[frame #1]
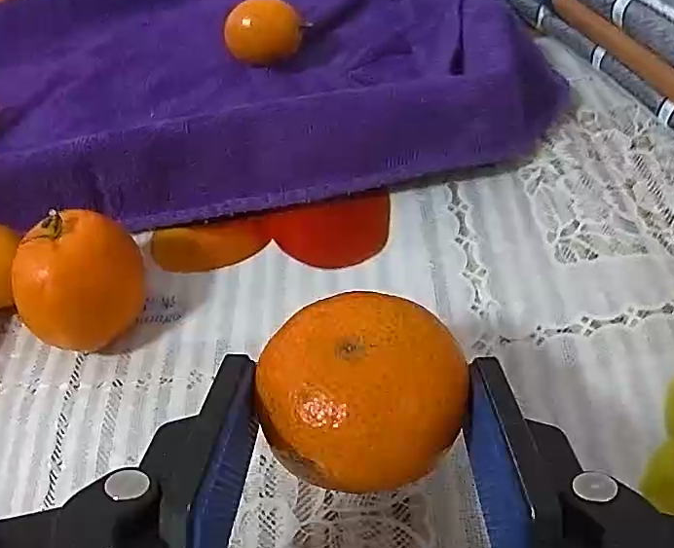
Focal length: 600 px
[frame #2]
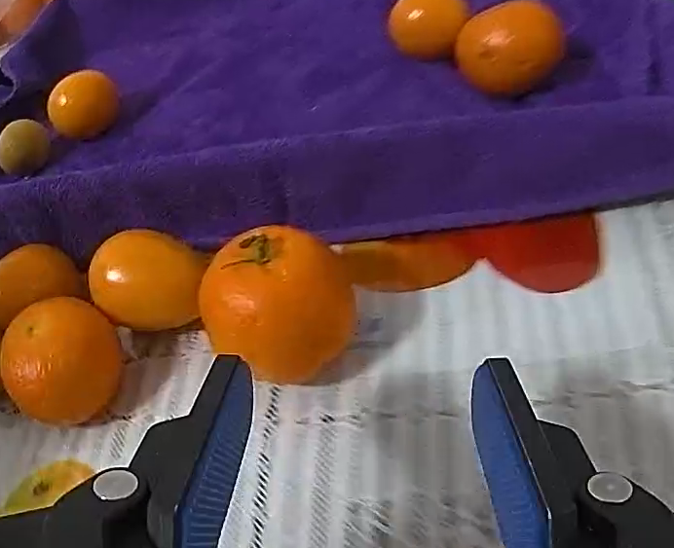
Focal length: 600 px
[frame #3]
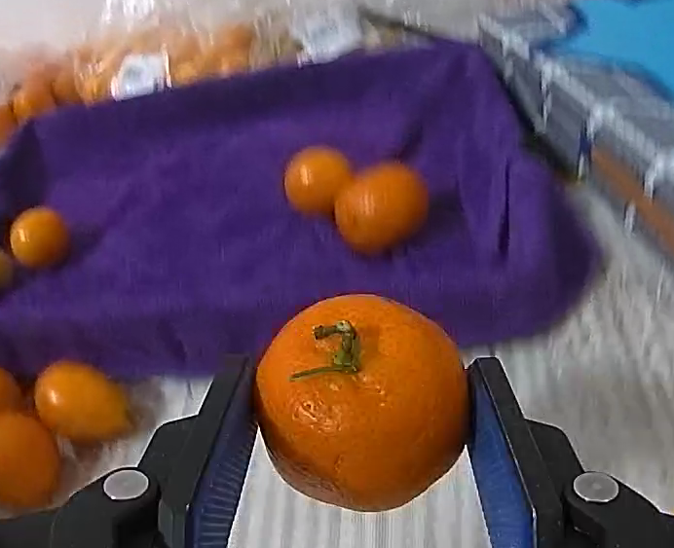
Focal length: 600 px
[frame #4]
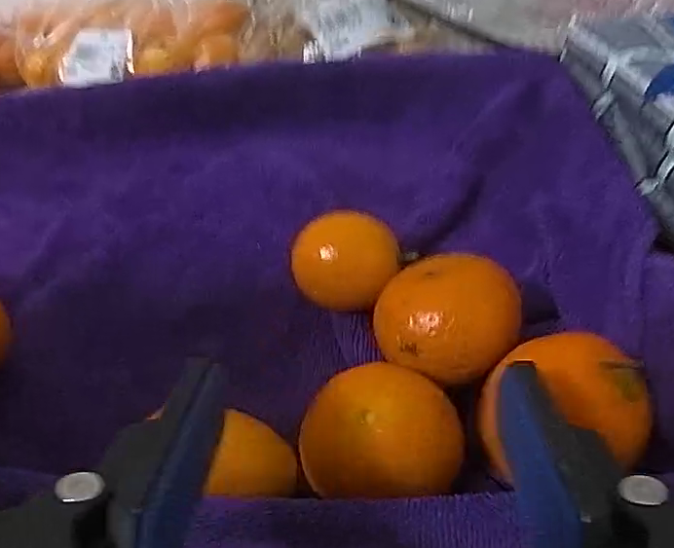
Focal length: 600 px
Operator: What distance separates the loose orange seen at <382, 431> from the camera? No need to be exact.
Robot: 14cm.
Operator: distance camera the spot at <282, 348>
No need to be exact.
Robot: 19cm.
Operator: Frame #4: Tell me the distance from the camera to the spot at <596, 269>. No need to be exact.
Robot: 17cm.
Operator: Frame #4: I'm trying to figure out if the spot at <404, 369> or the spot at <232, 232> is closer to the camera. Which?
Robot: The spot at <404, 369>.
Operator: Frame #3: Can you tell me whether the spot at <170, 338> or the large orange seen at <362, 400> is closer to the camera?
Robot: The large orange seen at <362, 400>.
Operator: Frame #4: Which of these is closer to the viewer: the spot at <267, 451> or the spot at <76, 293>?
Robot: The spot at <267, 451>.
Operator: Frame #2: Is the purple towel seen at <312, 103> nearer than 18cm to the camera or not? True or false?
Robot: False.
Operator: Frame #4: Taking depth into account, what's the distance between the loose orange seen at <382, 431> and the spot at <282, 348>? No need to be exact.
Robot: 6cm.
